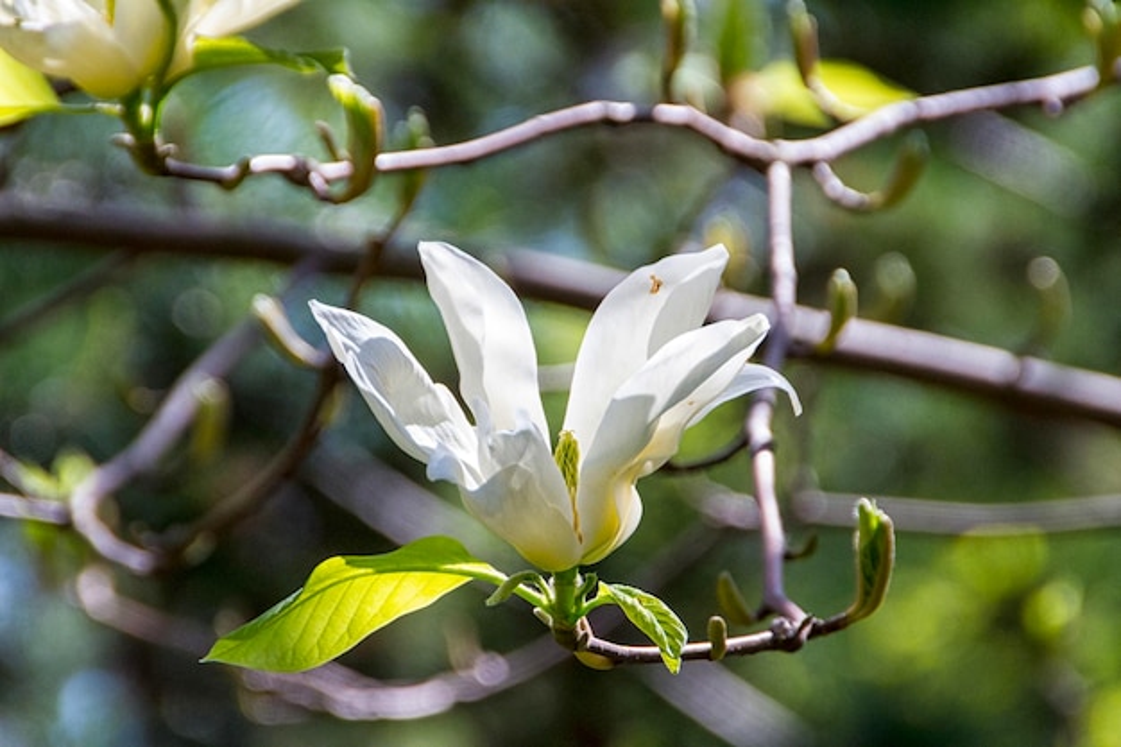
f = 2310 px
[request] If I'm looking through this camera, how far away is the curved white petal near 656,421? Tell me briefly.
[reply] Somewhere near 46.0 cm.
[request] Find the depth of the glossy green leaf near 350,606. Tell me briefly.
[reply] Roughly 47.9 cm.
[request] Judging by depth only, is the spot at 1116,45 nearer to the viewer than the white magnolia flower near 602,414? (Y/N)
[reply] N
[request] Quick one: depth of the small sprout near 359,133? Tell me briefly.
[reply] Roughly 54.2 cm from the viewpoint.
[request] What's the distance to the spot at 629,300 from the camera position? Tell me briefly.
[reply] Somewhere near 48.2 cm.
